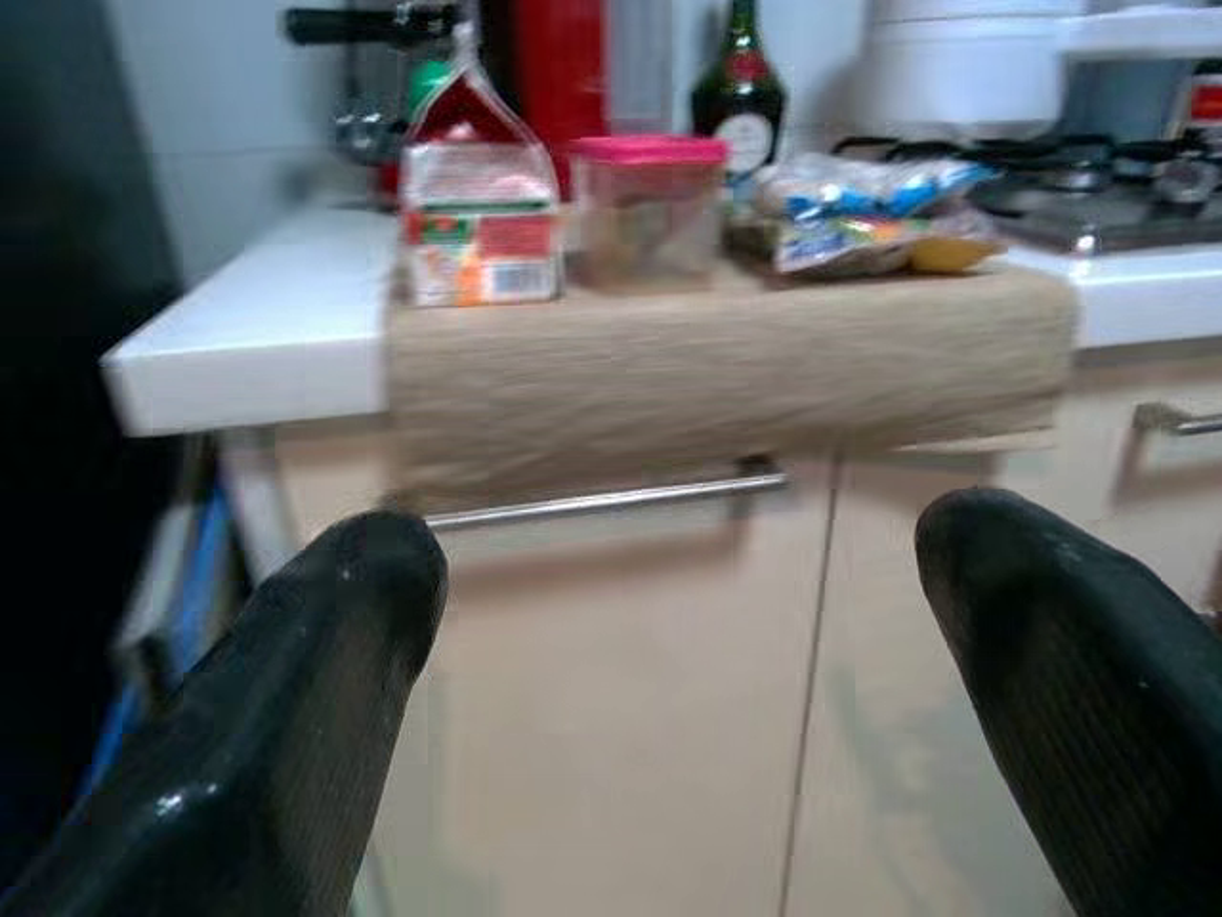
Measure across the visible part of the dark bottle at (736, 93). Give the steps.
True size ≈ 8.5 cm
Endpoints: (692, 109), (777, 80)
Size in pixels = √((777 - 692)² + (109 - 80)²) = 90 px
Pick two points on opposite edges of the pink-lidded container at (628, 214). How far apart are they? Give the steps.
True size ≈ 6.8 cm
Endpoints: (577, 214), (720, 214)
Size in pixels = 720 - 577 = 143 px
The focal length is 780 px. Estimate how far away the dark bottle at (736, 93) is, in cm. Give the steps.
Distance = focal length · true size / size in pixels = 780 · 8.5 / 90 = 73.7 cm
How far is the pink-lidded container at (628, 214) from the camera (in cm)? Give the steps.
Distance = focal length · true size / size in pixels = 780 · 6.8 / 143 = 37.1 cm
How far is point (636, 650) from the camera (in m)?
0.45
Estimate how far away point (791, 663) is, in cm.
48.4
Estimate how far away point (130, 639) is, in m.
0.29
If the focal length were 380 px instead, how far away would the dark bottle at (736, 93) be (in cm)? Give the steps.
Distance = focal length · true size / size in pixels = 380 · 8.5 / 90 = 35.9 cm
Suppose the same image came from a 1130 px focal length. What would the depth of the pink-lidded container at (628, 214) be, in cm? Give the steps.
Distance = focal length · true size / size in pixels = 1130 · 6.8 / 143 = 53.7 cm
